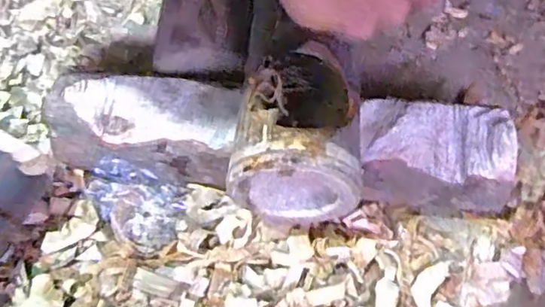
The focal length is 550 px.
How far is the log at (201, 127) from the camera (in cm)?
38.6
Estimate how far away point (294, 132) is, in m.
0.288
